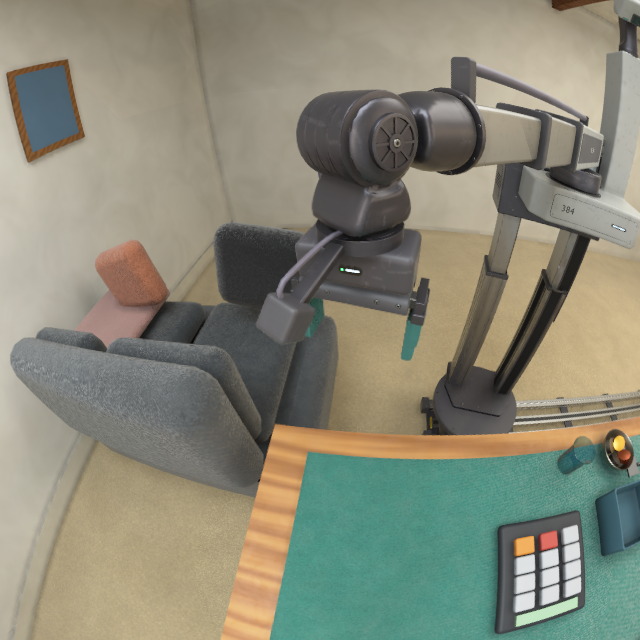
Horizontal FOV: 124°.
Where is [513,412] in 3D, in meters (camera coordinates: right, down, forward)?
(0.915, 0.438, 1.146)

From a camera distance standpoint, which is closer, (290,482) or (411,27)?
(290,482)

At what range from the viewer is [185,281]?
97.37 inches

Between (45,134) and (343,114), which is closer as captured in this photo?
(343,114)

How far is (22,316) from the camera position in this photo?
962 mm

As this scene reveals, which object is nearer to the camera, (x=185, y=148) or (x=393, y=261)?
(x=393, y=261)

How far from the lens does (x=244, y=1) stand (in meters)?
1.531

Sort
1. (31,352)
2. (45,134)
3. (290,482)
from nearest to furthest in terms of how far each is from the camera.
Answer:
(290,482) < (31,352) < (45,134)

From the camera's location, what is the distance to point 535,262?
2450mm

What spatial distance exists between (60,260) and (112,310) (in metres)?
0.475

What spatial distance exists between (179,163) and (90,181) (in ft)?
3.391

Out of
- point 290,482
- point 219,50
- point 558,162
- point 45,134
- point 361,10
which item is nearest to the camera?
point 558,162

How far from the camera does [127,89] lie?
1337mm

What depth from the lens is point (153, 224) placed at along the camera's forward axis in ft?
6.522

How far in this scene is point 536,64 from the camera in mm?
1482

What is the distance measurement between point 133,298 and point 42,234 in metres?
0.697

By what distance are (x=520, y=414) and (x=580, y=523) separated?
118.3 centimetres

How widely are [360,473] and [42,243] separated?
5.896 feet

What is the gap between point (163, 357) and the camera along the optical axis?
68.2cm

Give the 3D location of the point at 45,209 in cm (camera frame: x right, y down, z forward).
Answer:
(-147.9, -59.5, 102.5)

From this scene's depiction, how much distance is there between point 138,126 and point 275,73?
138.1cm

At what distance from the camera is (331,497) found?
52.0cm

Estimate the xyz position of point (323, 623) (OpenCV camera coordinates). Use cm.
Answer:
(0.6, 53.7, 32.6)
